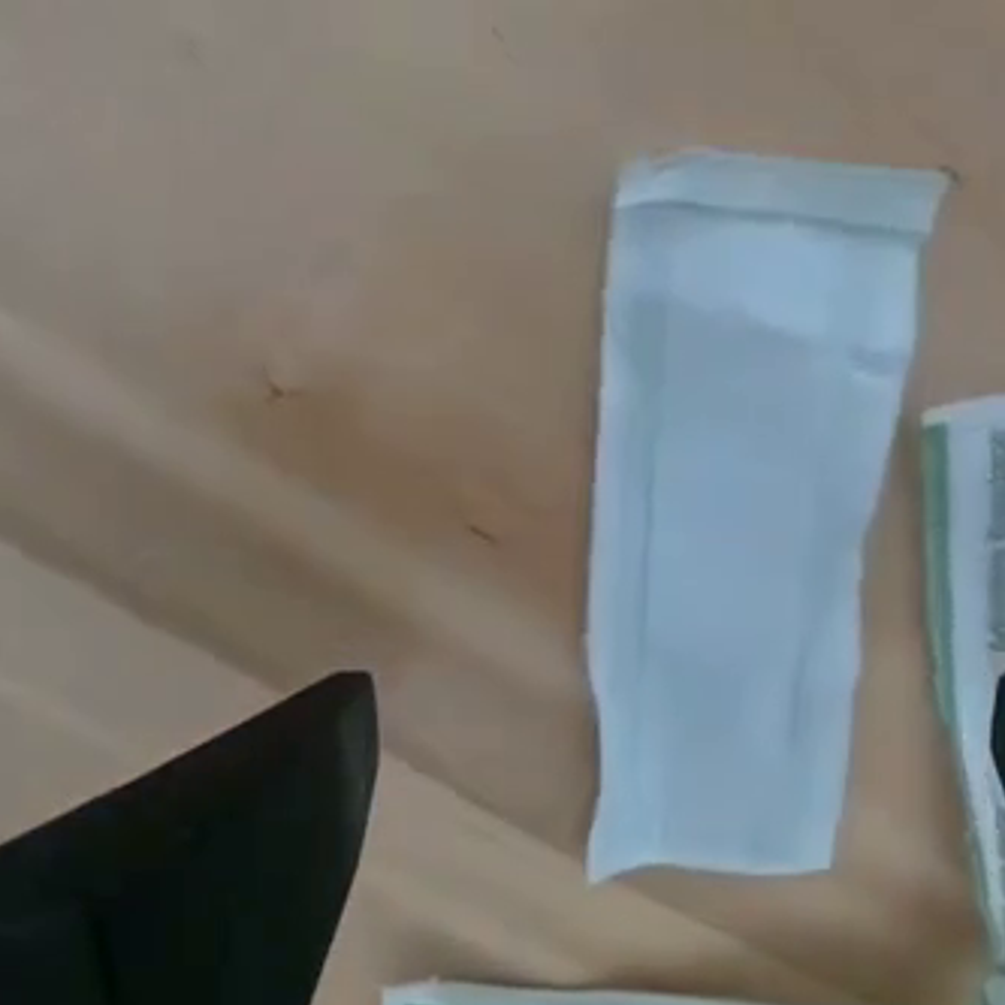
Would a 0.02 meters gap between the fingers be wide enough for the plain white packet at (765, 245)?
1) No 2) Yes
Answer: 1) No
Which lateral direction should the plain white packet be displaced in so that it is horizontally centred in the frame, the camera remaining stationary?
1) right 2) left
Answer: 2) left
